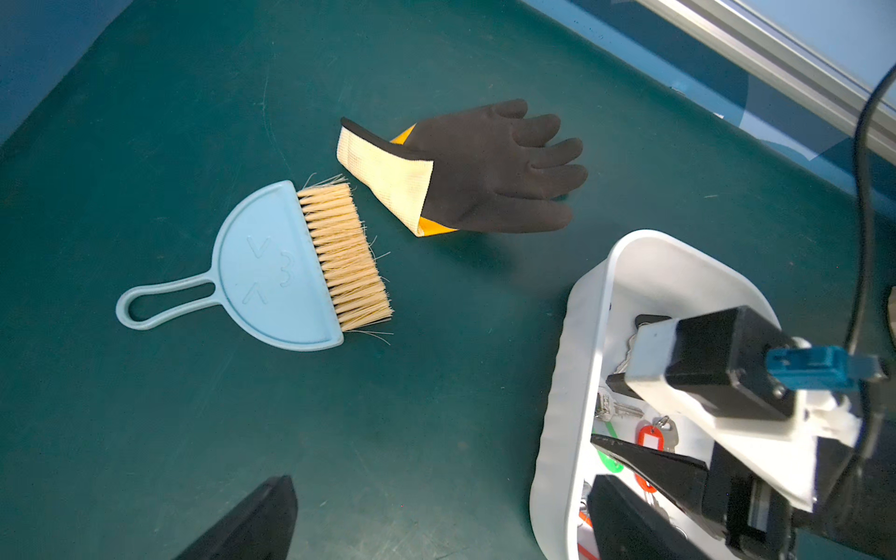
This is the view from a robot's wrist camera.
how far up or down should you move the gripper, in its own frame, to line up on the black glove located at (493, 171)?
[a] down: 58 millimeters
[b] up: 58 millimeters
[b]

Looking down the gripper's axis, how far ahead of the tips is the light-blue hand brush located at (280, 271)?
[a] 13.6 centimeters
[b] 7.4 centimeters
[a]

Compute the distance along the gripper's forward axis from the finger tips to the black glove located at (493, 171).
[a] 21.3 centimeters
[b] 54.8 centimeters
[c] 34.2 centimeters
[a]

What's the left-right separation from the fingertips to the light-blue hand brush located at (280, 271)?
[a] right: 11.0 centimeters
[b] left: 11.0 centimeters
[b]

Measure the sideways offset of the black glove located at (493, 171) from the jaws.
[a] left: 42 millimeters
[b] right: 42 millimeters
[b]

